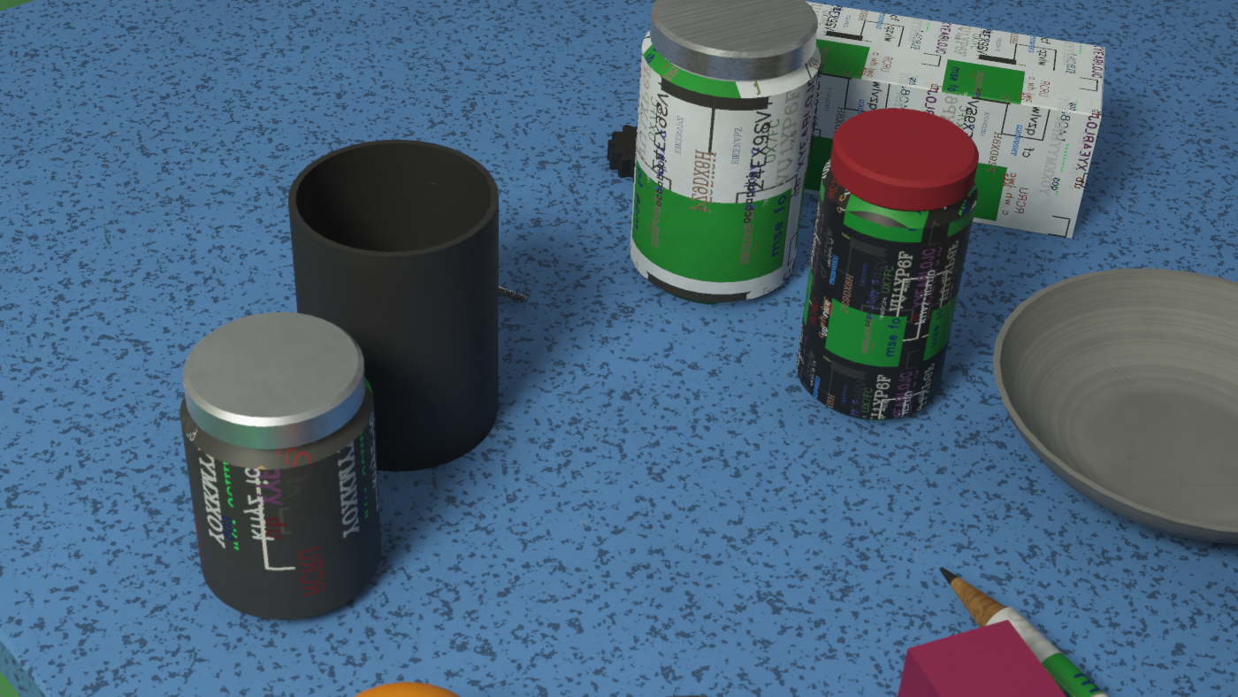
Pixel x=248, y=310 is at a depth of 85 cm.
The distance from the camera to pixel x=249, y=79 exceeds that to pixel x=599, y=425 by 22 cm.
The vector from the mug at x=407, y=295 to the jar at x=887, y=262 has a length of 20 cm.
The mug at x=407, y=295 lies at roughly 71 cm from the camera.
